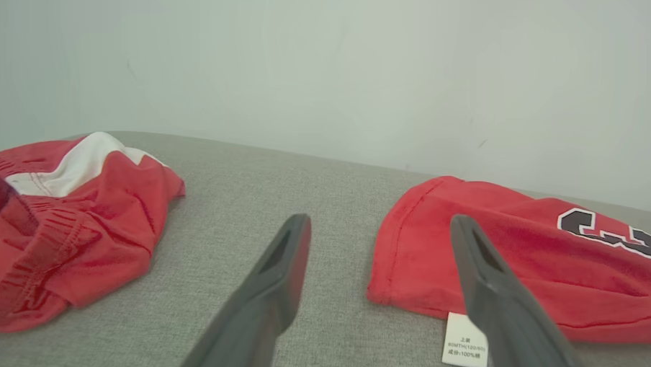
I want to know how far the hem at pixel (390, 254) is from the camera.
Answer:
248 mm
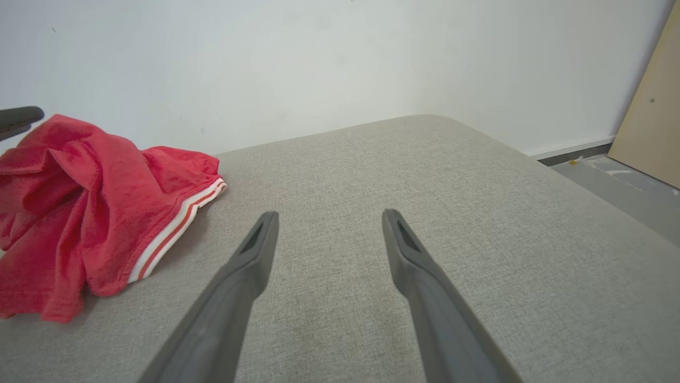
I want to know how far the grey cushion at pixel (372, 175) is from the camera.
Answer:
313 mm
